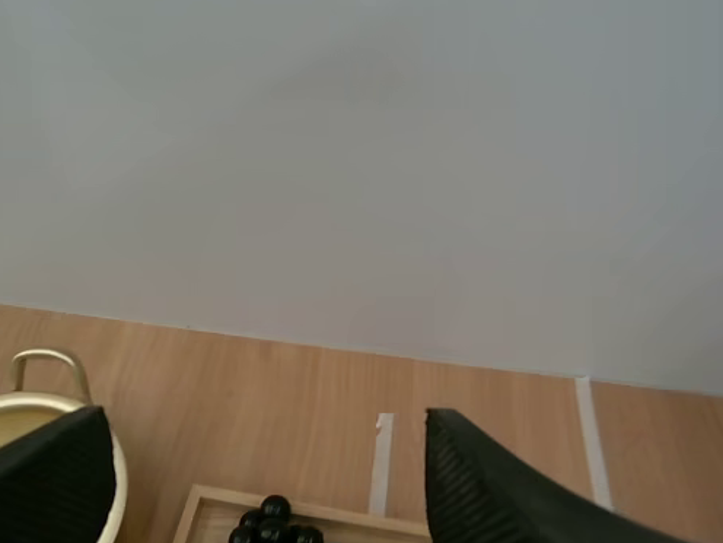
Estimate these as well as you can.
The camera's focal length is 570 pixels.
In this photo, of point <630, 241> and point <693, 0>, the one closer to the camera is point <693, 0>.
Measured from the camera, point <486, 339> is 47.5 cm away.
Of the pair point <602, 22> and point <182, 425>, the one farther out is point <182, 425>.
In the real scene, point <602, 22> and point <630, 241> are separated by 15.6 cm, point to point.
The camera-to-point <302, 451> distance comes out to 43.7 cm.
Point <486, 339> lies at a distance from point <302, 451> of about 17.6 cm.
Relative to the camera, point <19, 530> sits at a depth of 8.0 cm.
